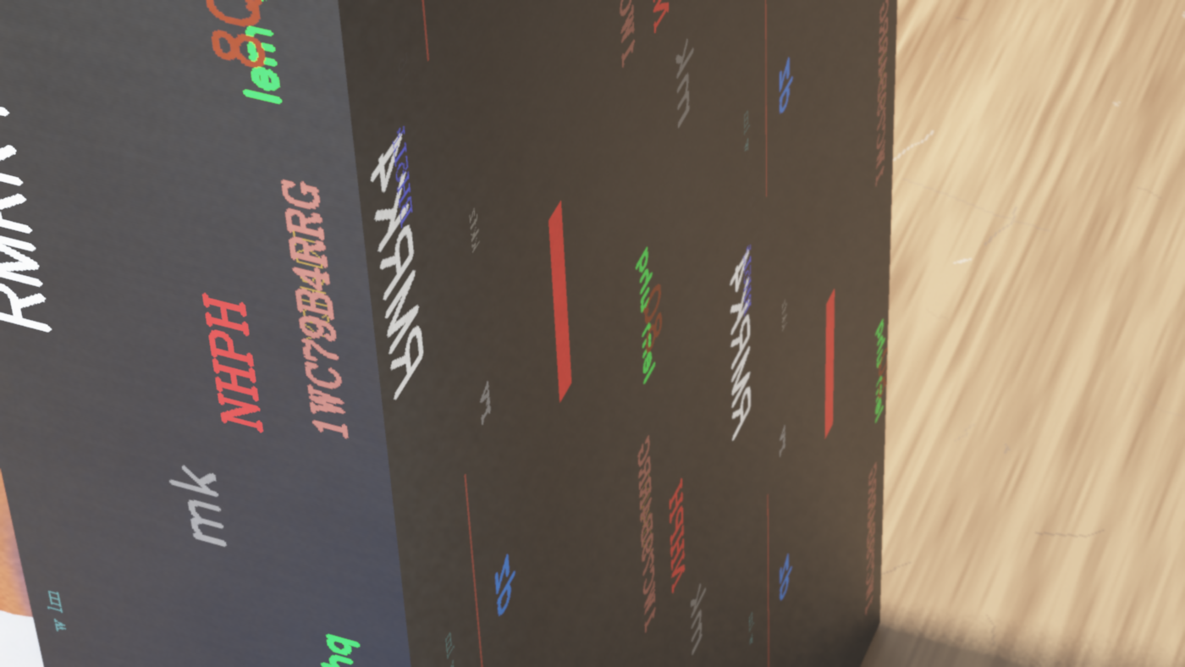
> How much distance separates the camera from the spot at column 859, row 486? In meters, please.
0.628 m
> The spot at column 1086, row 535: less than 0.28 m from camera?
no
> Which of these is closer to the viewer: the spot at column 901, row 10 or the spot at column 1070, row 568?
the spot at column 1070, row 568
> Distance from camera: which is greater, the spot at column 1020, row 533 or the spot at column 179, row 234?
the spot at column 1020, row 533
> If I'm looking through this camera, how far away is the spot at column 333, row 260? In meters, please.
0.376 m
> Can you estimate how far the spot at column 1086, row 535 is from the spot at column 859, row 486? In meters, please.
0.080 m
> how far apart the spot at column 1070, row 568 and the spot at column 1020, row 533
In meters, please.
0.013 m
